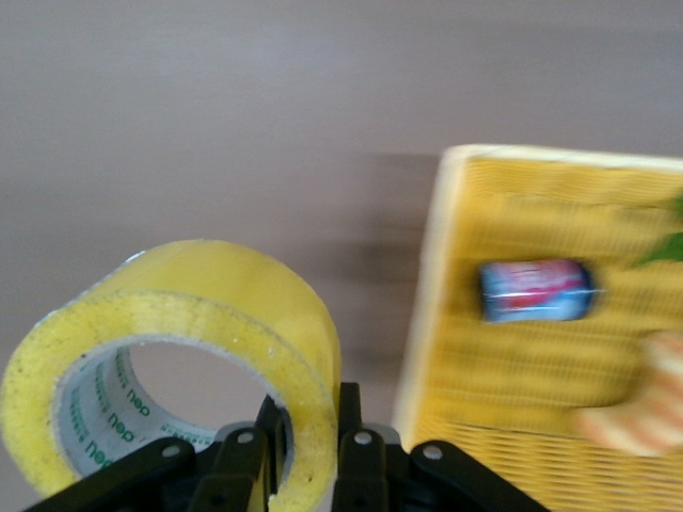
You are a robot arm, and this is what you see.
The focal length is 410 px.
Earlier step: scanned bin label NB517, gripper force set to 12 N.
### How far into the scene is the yellow basket located at (448, 319), counting from the camera?
around 34.8 cm

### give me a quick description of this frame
A gripper holds a roll of yellowish tape over a greyish surface, beside a yellow woven basket with a small blue and pink can-like item, a striped curved item and something green in it.

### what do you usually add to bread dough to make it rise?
yeast

### From the camera, how far is the tape located at (213, 309)?
around 10.9 cm

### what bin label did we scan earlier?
NB517

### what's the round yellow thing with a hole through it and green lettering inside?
a roll of tape

### Assess if the spot at (155, 419) is at a larger distance from the camera than the small can located at (535, 289). Answer yes or no.
no

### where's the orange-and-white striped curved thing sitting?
It's in the basket on the right, near the right edge of the view.

### Any idea how far the tape located at (213, 309) is from the spot at (386, 211)?
around 23.7 cm

